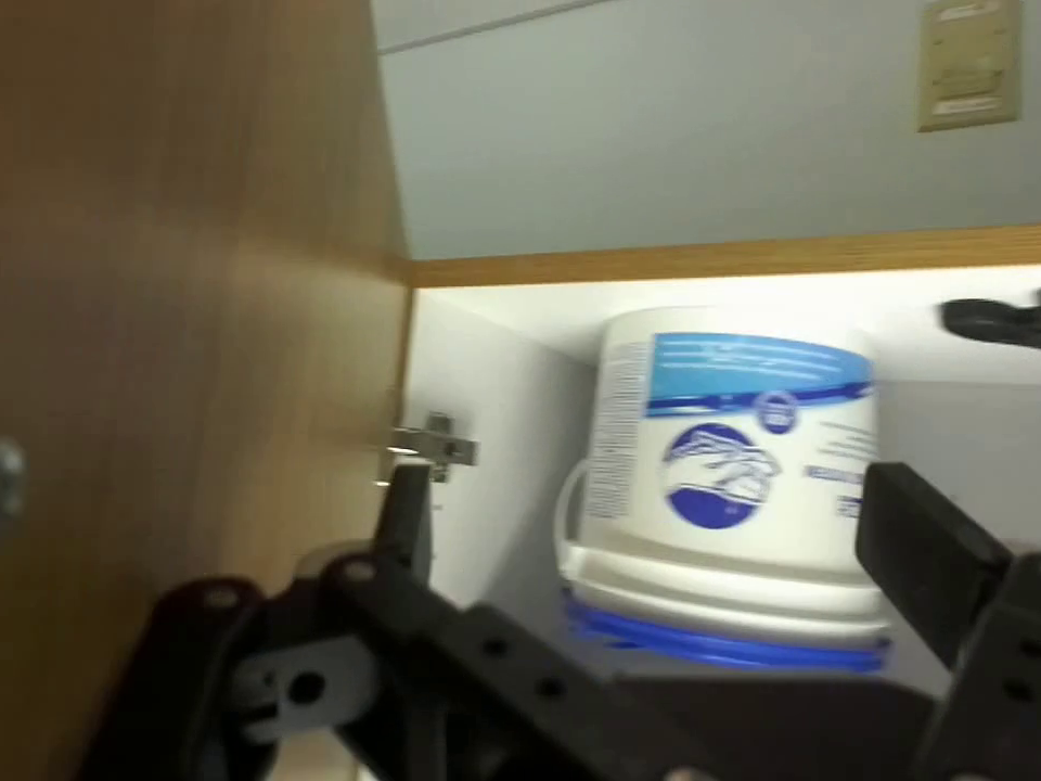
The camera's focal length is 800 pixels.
(1) If the blue label seen at [720, 470] were pushed to the right in the image, would it end up nearer the photo's centre?
Solution: no
(2) Which half of the photo, left or right, would you crop off to keep the part of the white container seen at [710, 567]?
Solution: left
(3) In a horizontally flipped copy of this photo, is the blue lid seen at [710, 649] to the left or right of the metal hinge seen at [425, 443]?
Solution: left
(4) Is it untrue that the blue label seen at [720, 470] is not left of the metal hinge seen at [425, 443]?
Solution: no
(5) Would you need to subtract from the blue lid seen at [710, 649]'s x-coordinate to reach the centre's x?
Solution: yes
(6) Suppose a camera move to centre the white container seen at [710, 567] is too small. Which side of centre will the white container seen at [710, 567] still be on, right or left?
Solution: right
